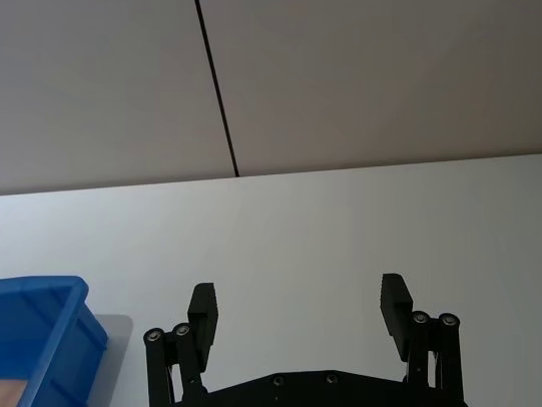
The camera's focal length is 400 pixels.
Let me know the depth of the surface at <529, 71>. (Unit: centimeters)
39.9 centimeters.
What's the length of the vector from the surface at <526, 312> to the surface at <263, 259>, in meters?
0.239 meters.
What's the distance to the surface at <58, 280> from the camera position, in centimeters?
31.8 centimeters.
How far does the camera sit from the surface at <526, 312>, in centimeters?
32.5 centimeters.
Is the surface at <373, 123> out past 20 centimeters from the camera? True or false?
True.
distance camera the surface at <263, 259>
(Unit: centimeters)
40.4 centimeters.
